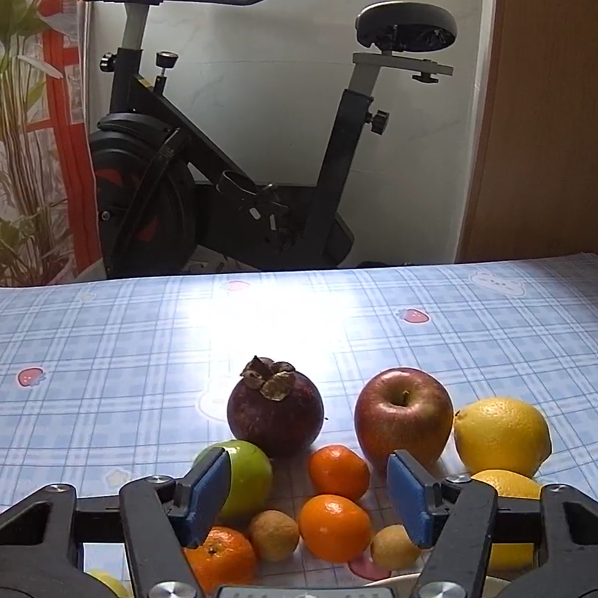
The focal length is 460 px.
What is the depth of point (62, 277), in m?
1.002
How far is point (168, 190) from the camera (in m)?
1.089
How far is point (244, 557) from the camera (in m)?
0.212
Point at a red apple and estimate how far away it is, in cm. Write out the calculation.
Location: (403, 416)
Edges: (354, 424), (453, 416)
Apparent size = sqrt((453 - 354)**2 + (424 - 416)**2) = 99 px
Real size ~ 6.0 cm
Depth = focal length * real size / apparent size = 460 * 6.0 / 99 = 27.9 cm
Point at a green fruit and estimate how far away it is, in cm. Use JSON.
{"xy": [249, 477], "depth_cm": 23.8}
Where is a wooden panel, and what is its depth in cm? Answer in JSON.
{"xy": [581, 100], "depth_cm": 47.7}
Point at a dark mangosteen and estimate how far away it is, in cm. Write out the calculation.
Location: (275, 404)
Edges: (236, 385), (318, 433)
Apparent size = sqrt((318 - 236)**2 + (433 - 385)**2) = 95 px
Real size ~ 5.9 cm
Depth = focal length * real size / apparent size = 460 * 5.9 / 95 = 28.6 cm
